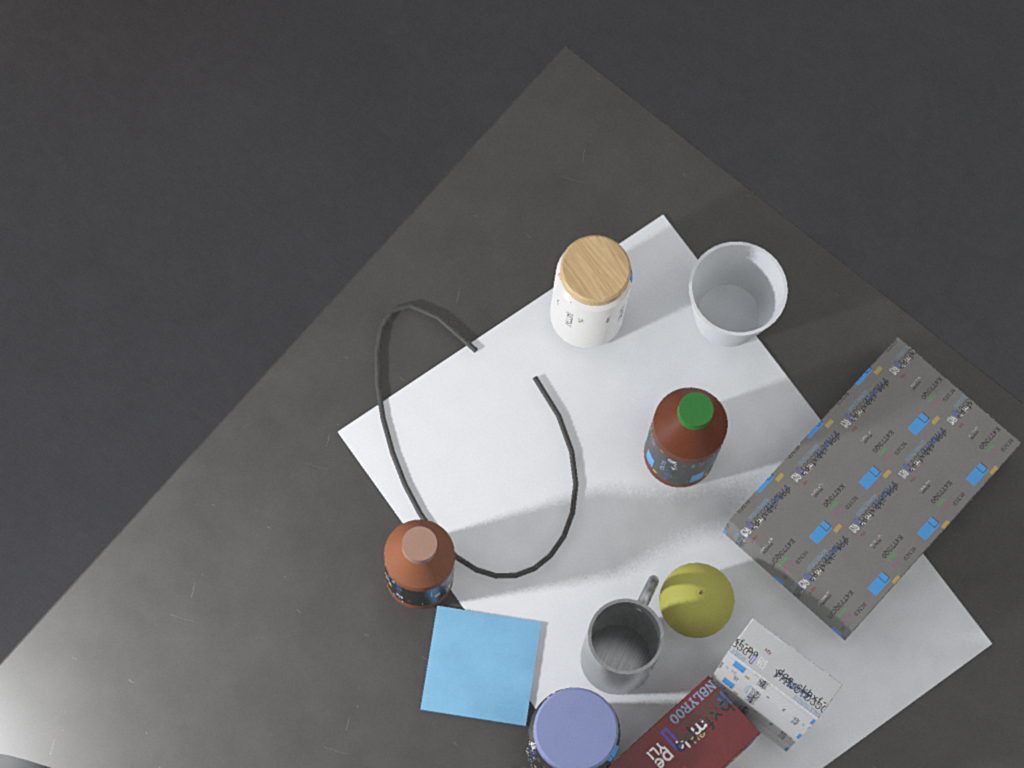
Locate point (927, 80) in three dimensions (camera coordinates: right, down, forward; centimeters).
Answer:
(57.2, -41.8, 345.2)

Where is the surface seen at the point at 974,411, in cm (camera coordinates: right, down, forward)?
(42.0, 2.5, 227.7)

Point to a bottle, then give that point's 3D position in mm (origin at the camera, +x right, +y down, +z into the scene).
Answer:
(419, 563), at (-79, 154, 2147)

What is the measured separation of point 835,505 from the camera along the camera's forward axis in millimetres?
2247

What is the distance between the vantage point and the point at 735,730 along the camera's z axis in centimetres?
216.1

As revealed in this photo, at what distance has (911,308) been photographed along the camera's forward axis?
11.016 feet

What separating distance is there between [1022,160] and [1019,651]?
4.271 ft

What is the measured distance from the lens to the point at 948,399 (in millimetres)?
2279

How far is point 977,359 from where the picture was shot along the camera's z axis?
334.0 centimetres

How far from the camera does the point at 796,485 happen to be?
2.25 meters

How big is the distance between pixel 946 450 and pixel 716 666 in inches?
11.23

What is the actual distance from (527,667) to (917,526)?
0.37m

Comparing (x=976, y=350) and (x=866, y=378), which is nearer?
(x=866, y=378)

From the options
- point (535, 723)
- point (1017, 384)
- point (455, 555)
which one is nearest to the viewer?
point (535, 723)

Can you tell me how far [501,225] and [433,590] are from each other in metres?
0.38

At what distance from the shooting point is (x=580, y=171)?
238.4 centimetres

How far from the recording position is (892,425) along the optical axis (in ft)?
7.45

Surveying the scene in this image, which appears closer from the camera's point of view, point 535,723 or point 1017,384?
point 535,723

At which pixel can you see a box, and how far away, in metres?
(774, 685), 2.060 metres
